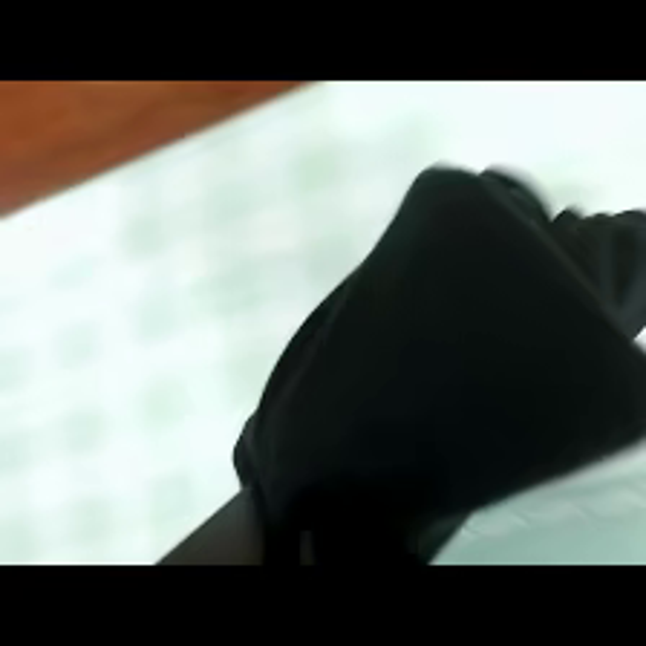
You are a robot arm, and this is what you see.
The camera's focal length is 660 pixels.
Q1. How big is the depth gap between point x=160, y=514 and point x=474, y=540? Round it. Spell it out.
A1. nine centimetres

Q2. Determine the distance from point x=532, y=188 to point x=474, y=540. Round it. Spell it out.
A2. twenty-five centimetres

Q3. How far off is point x=347, y=180 from whoever took this picture? Round it. Spell it out.
A3. fifty-three centimetres

Q4. Estimate the distance from the camera to point x=53, y=445. Round it. Spell it out.
A4. fifty-nine centimetres

Q5. Range to point x=532, y=188? Round it. Spell it out.
A5. forty-eight centimetres

Q6. Next, the distance between point x=160, y=514 and point x=21, y=252. Round it. Spell it out.
A6. thirty centimetres

Q7. Depth to point x=108, y=318, please. Round it. Spell it out.
A7. fifty-nine centimetres

Q8. What depth would a depth sensor at the camera report for point x=21, y=252? Round it. Spell it out.
A8. sixty-four centimetres

